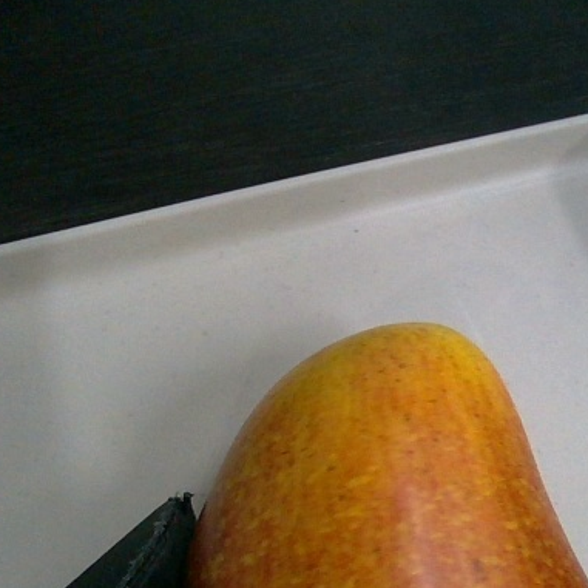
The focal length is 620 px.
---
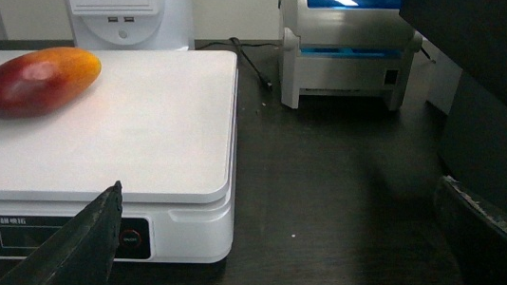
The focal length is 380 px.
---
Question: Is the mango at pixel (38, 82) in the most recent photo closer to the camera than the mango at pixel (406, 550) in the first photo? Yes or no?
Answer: no

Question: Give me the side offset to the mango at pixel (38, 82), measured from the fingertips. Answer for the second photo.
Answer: left by 7.8 inches

